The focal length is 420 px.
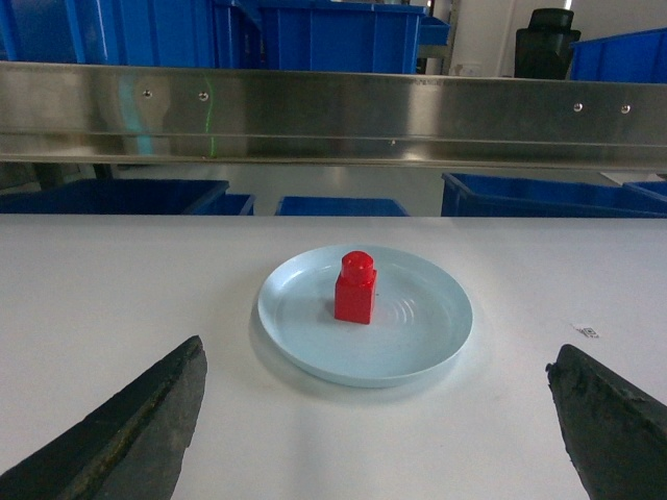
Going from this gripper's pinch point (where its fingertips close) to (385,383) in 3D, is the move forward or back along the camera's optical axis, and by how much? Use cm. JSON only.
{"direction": "forward", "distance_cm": 19.8}

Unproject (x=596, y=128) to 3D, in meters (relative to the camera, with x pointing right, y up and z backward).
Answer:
(0.297, 0.151, -0.481)

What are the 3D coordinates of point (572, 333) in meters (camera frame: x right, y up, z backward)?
(0.205, -0.067, -0.367)

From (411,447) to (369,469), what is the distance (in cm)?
3.1

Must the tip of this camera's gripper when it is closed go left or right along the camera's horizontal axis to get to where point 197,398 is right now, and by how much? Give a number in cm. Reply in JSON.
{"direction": "left", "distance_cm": 4.1}

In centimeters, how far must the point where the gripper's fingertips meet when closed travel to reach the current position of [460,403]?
22.3

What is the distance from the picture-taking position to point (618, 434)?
0.077m

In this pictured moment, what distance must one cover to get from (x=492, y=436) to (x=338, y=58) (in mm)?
824

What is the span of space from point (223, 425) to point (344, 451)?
8.2 centimetres

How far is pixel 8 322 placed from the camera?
351 mm

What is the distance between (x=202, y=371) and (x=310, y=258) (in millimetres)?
334

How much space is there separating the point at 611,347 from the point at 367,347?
210mm

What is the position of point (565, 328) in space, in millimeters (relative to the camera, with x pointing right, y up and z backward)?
(201, -63, -372)

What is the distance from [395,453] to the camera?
0.862 ft

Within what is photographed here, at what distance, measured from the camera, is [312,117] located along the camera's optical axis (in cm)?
45.0

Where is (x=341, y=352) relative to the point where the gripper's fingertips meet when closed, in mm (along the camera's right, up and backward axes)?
(-9, -52, -229)

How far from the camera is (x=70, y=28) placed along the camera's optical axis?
393 millimetres

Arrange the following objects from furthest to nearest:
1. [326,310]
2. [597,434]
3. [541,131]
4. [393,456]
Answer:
[541,131] → [326,310] → [393,456] → [597,434]

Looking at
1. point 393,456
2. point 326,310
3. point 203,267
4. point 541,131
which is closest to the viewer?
point 393,456

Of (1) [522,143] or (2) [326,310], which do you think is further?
(1) [522,143]

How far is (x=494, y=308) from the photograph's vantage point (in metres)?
0.394

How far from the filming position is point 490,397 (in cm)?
30.1

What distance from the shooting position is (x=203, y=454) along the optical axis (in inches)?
10.13

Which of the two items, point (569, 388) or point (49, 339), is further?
point (49, 339)

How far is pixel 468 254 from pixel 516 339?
14.1 cm

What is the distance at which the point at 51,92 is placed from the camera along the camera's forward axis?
1.366 feet

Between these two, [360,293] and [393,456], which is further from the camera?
[360,293]
